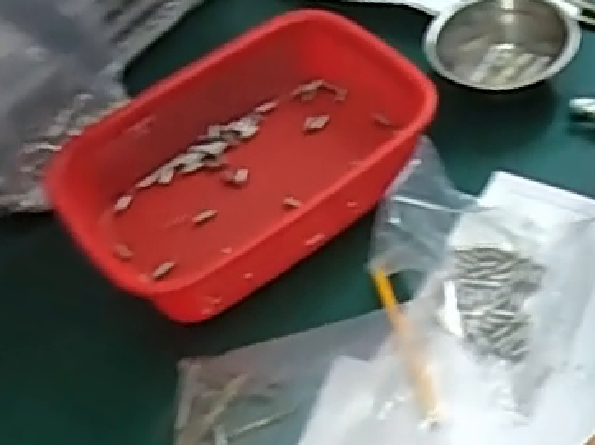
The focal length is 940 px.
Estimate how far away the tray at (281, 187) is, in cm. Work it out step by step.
Endpoints: (92, 263), (407, 57)
Actual span ≈ 30.7 cm
Span in the image = √((407 - 92)² + (263 - 57)²) = 376 px
Distance = focal length · actual span / span in the image = 940 · 30.7 / 376 = 76.8 cm
